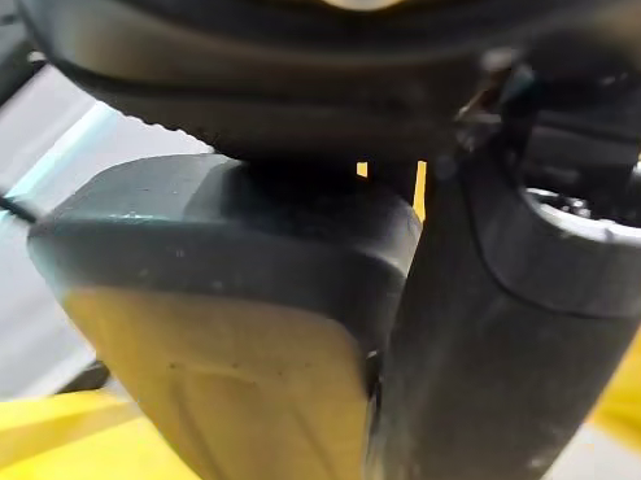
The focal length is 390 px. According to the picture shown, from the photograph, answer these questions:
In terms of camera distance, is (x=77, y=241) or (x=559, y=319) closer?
(x=559, y=319)

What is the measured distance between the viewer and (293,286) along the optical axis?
0.271 ft

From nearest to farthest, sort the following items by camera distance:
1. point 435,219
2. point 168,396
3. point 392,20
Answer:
point 392,20, point 435,219, point 168,396

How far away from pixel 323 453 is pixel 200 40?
10.6 centimetres

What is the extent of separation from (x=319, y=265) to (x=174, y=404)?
62mm

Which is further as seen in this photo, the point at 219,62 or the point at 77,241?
the point at 77,241

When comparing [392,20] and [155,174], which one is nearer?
[392,20]

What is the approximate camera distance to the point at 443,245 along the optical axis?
0.224ft

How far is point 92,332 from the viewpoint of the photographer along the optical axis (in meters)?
0.100

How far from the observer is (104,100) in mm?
69

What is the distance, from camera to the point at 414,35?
0.049 meters

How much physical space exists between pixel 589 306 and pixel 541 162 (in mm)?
24

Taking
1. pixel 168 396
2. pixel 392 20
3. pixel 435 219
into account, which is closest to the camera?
pixel 392 20

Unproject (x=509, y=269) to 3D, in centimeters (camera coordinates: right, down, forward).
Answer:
(3.0, 0.5, 6.0)

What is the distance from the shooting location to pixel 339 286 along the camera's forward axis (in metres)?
0.082

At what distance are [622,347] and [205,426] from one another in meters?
0.104

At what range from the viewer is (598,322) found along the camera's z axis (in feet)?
0.197

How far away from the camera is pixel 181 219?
0.272 feet

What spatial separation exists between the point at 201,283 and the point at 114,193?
28mm

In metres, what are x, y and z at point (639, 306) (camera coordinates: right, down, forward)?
(0.052, 0.011, 0.059)

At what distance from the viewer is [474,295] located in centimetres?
6.5

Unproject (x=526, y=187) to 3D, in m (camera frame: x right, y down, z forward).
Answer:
(0.033, -0.008, 0.059)
